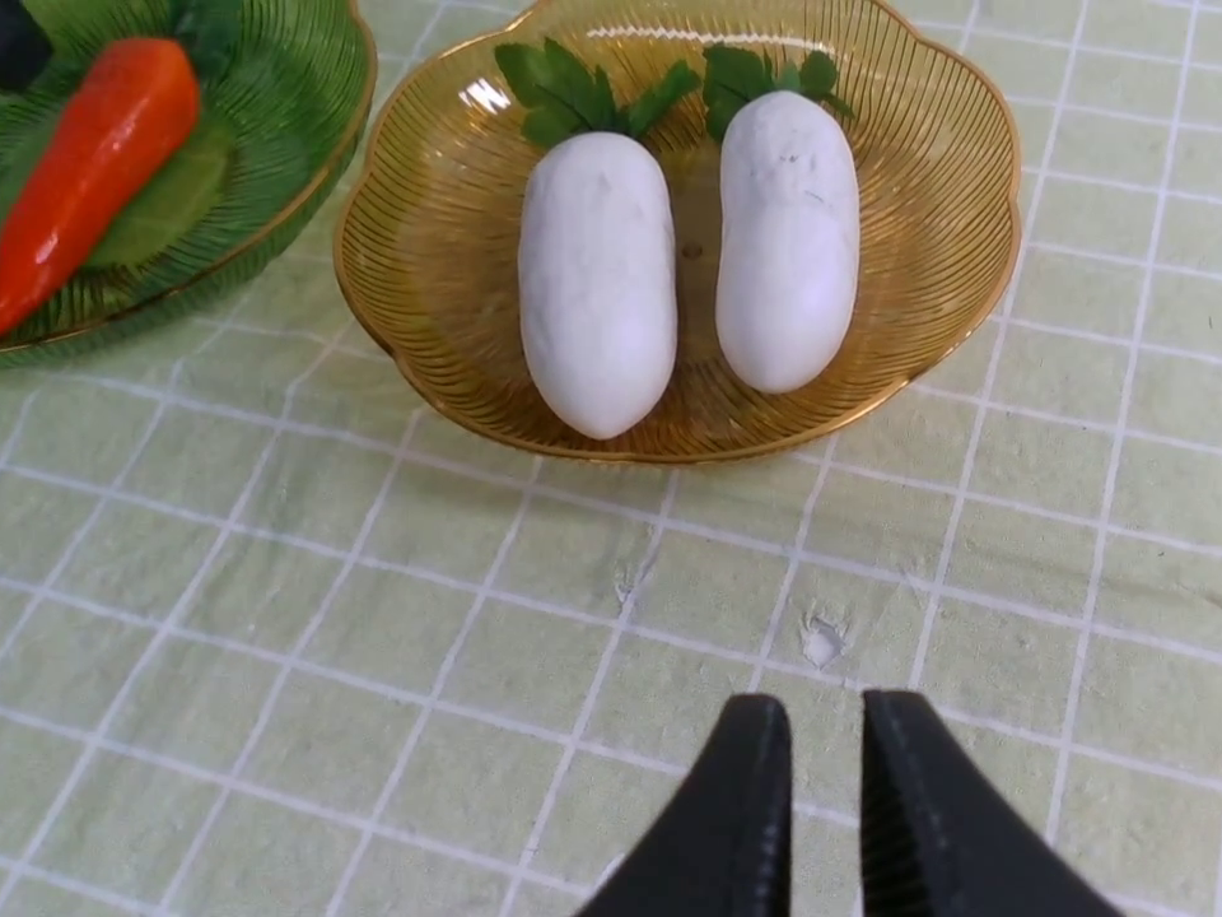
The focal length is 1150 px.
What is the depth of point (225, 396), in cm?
42.2
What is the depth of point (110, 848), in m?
0.338
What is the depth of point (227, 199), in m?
0.477
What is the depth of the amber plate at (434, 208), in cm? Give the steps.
Physical span ≈ 24.4 cm
Edges: (337, 232), (1018, 232)
Span in pixels = 1018 − 337 = 681 px
Distance from the camera = focal length × physical span / span in pixels = 1150 × 24.4 / 681 = 41.2 cm
